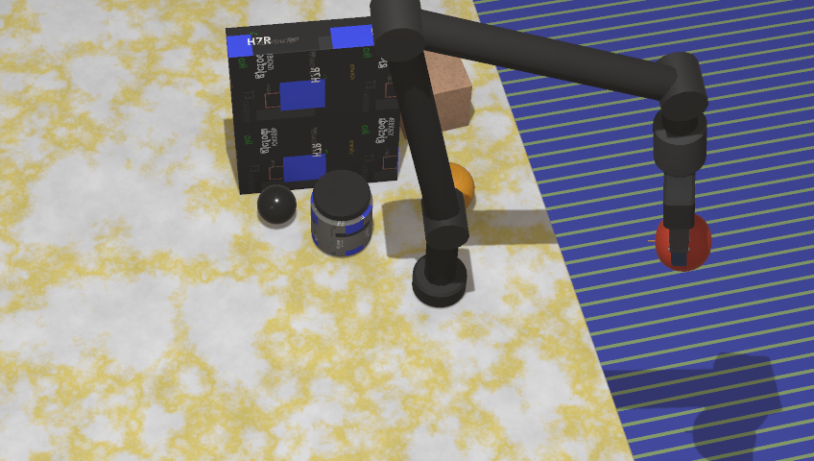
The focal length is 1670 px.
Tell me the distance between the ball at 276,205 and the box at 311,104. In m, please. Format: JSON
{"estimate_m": 0.17}

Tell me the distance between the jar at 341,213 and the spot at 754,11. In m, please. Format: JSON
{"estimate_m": 1.68}

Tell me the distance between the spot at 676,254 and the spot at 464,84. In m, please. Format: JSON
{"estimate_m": 0.42}

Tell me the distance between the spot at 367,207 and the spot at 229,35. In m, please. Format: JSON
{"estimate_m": 0.31}

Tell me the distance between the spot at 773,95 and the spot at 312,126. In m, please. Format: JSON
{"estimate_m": 1.51}

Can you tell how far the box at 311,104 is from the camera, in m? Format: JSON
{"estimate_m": 2.29}

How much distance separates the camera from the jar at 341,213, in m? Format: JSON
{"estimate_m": 2.30}

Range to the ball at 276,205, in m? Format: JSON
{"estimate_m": 2.37}

